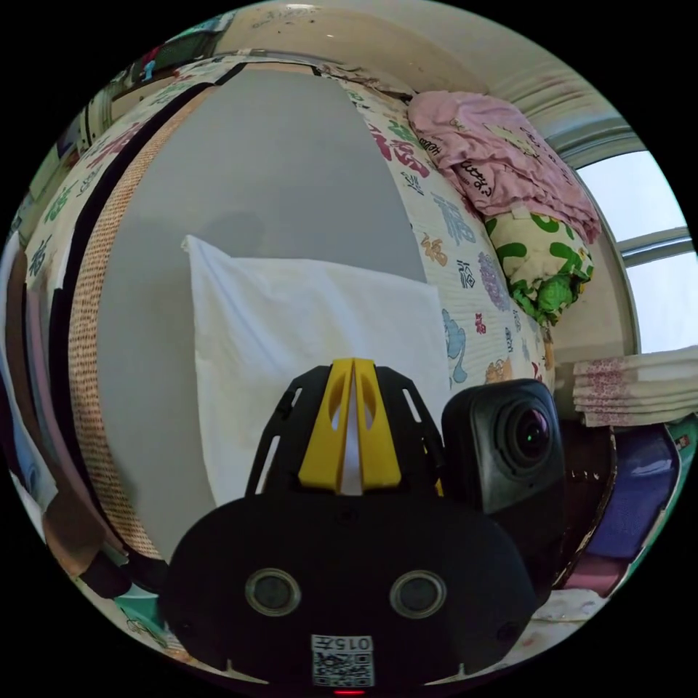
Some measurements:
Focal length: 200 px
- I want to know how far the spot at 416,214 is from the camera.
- approximately 17.9 in
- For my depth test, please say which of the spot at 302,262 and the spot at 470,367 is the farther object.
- the spot at 470,367
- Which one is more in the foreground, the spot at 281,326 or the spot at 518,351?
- the spot at 281,326
